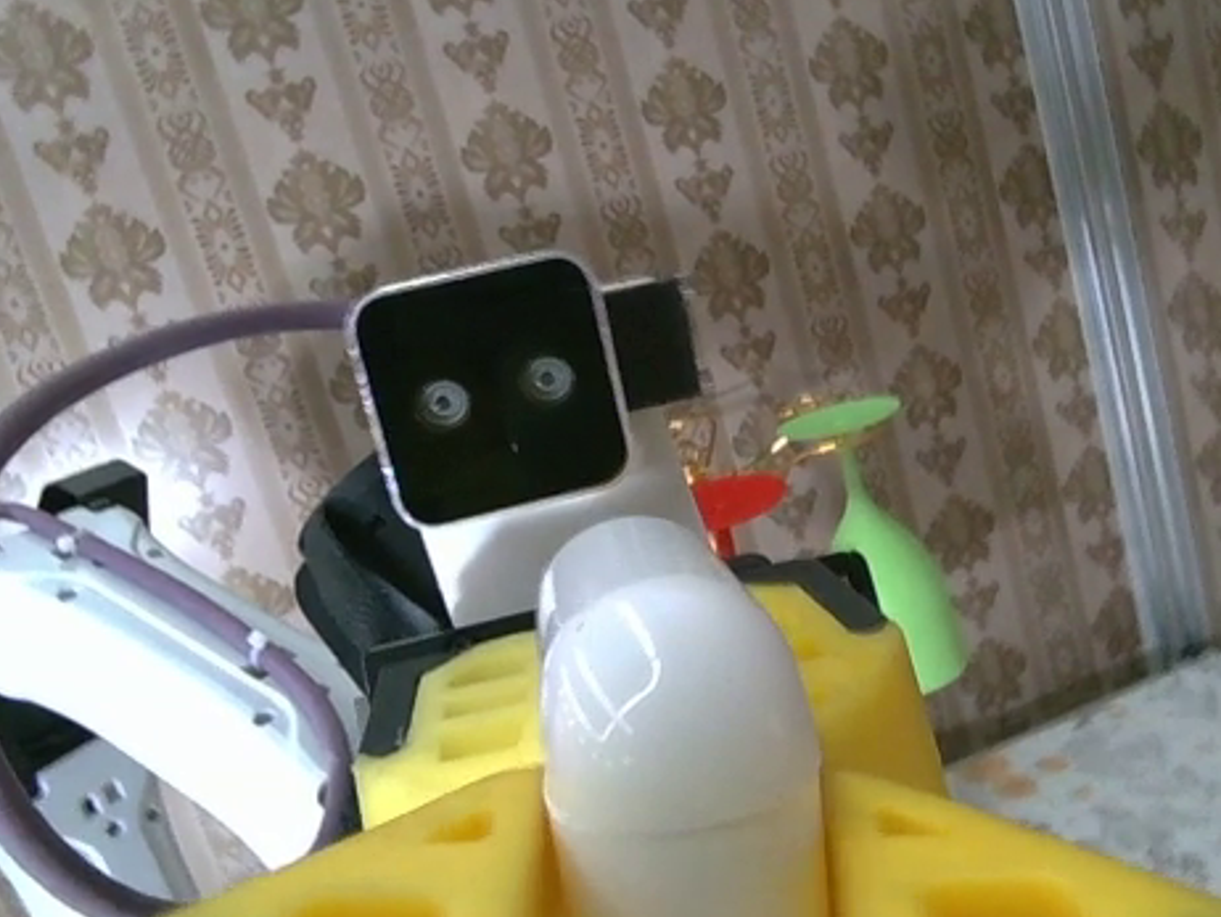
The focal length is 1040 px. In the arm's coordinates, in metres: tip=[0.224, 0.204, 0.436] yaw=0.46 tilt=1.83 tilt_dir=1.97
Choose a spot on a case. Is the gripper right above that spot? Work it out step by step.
Case: pixel (680, 780)
Where the gripper would land: (686, 825)
Error right in the image ~ 0.003 m
Error up in the image ~ -0.017 m, after correcting for the viewing angle (in raw pixels, the point is above the landing spot)
Image right, in the arm's axes = (cos(yaw), sin(yaw)) = (cos(0.46), sin(0.46)) = (0.896, 0.444)
Image up, in the arm's axes = (-sin(yaw), cos(yaw)) = (-0.444, 0.896)
Move = error right * image right + error up * image up = 0.003 * (0.896, 0.444) + (-0.017) * (-0.444, 0.896) = (0.010, -0.014) m
Goal = tip + move = (0.224, 0.204) + (0.010, -0.014) = (0.234, 0.190) m
Length of the move = sqrt(0.010**2 + (-0.014)**2) = 0.017 m
Lined up (within 0.02 m)? 0.017 < 0.02, so yes
